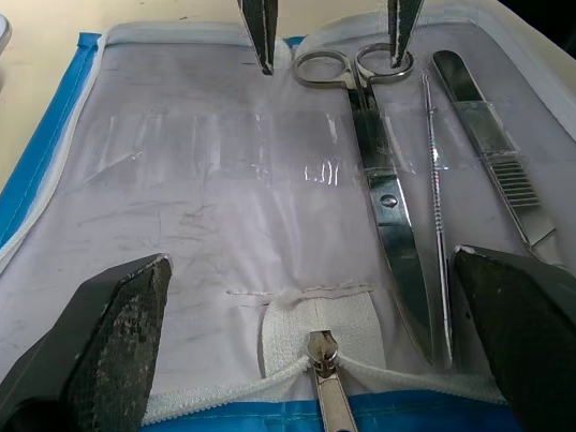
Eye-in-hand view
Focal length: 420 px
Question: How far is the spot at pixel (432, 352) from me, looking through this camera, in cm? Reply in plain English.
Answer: The spot at pixel (432, 352) lies at roughly 9.2 centimeters from the camera.

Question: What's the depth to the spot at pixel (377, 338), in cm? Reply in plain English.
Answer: The depth of the spot at pixel (377, 338) is 9.4 centimeters.

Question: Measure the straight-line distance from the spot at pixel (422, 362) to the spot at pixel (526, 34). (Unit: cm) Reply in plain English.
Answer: The real-world distance between the spot at pixel (422, 362) and the spot at pixel (526, 34) is approximately 15.0 centimeters.

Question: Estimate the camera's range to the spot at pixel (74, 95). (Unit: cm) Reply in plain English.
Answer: From where the picture was taken, the spot at pixel (74, 95) is about 16.2 centimeters away.

